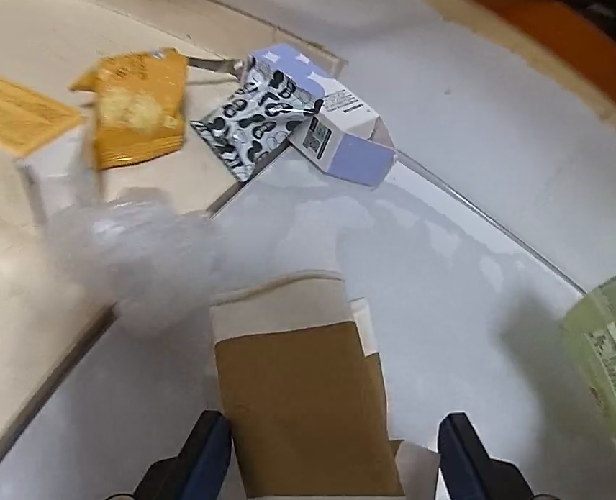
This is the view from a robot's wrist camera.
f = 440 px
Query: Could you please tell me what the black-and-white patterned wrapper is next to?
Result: It is next to the lavender and white carton.
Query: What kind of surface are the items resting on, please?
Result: Pale grey and cream surfaces
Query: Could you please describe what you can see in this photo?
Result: A gripper's two dark fingers are at the bottom of the view, with a brown and white piece of cardboard packaging between them. Beyond it are a crumpled clear plastic bag, a yellow-orange packet, a black-and-white patterned wrapper and a lavender and white carton. Part of a light green object shows at the right edge.
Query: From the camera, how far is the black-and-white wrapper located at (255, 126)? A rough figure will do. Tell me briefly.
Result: Around 0.24 meters.
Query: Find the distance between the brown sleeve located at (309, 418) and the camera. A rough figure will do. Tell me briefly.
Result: Close to 0.11 meters.
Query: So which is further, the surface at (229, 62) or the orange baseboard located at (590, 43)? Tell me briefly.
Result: It's the surface at (229, 62).
